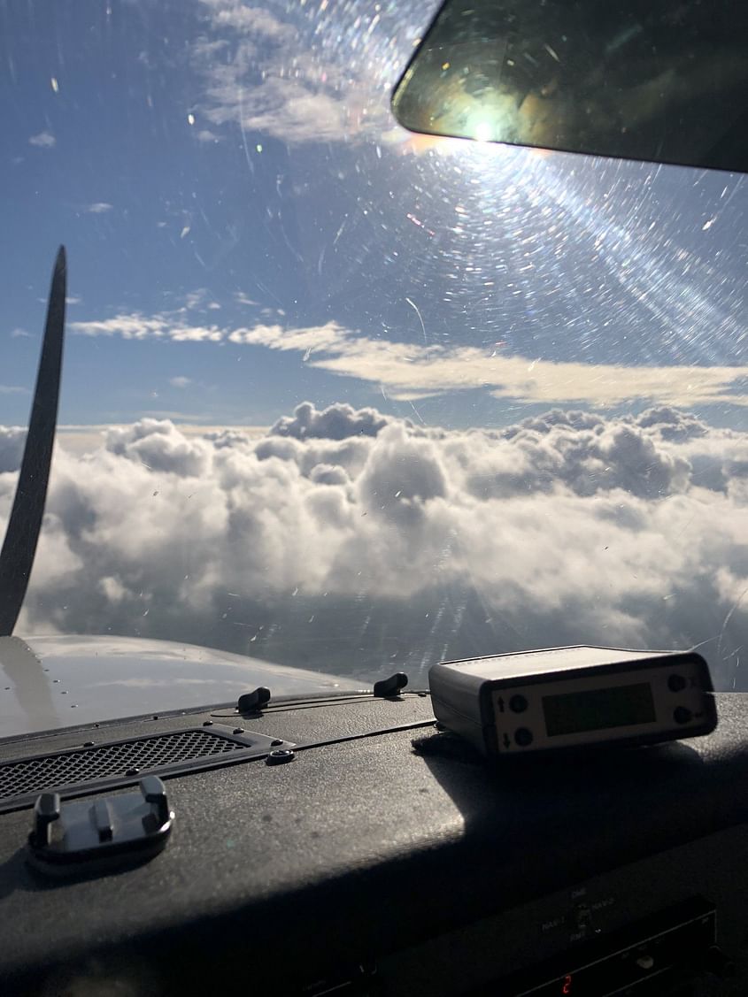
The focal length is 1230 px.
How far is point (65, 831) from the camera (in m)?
0.595
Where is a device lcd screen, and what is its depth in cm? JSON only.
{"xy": [598, 709], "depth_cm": 68.2}
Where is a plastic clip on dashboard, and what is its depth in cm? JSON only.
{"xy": [99, 830], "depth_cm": 59.1}
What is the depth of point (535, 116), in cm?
86.0
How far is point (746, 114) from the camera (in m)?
0.865
